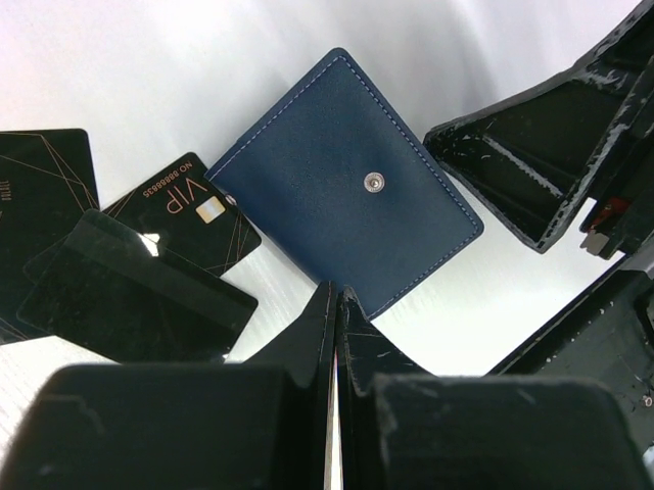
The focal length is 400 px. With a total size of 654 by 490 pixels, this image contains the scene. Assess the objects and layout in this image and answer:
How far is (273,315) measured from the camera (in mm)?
198

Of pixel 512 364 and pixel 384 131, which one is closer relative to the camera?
pixel 384 131

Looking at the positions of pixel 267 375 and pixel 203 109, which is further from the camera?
pixel 203 109

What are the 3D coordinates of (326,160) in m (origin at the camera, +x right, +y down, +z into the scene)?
(-0.002, -0.036, 0.169)

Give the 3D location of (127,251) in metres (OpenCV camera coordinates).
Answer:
(-0.090, 0.003, 0.174)

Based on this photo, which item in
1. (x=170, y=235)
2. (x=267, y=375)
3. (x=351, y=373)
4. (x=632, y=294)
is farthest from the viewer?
(x=632, y=294)

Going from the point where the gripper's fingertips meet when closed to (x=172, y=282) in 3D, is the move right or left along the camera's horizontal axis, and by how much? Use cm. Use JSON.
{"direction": "left", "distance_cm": 7.4}

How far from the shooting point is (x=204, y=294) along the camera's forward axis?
0.186 m

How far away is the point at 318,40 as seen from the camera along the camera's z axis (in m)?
0.198

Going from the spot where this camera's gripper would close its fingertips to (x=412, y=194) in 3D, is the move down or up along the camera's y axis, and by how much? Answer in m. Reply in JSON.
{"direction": "up", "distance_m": 0.042}

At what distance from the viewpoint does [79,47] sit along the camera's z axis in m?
0.164

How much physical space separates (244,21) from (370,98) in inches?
3.00

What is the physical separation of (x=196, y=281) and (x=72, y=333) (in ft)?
0.181

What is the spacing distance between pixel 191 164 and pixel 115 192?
3.4 cm

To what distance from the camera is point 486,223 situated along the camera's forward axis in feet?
0.785

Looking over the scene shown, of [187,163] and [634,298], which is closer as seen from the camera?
[187,163]

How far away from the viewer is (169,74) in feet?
0.578

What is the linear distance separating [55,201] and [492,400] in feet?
0.613

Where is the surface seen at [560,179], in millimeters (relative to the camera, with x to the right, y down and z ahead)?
(87, -25, 151)

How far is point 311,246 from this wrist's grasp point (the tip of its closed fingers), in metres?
0.038

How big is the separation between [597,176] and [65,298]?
0.213 meters

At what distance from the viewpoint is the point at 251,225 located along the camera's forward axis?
0.193 metres

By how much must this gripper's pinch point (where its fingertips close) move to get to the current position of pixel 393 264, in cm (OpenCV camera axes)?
(2.8, -1.0, 3.8)

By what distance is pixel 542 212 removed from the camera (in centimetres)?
15.8

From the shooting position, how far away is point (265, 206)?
0.567 ft

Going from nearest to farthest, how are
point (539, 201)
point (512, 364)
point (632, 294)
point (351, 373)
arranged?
point (351, 373)
point (539, 201)
point (512, 364)
point (632, 294)

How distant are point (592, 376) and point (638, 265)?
0.089 m
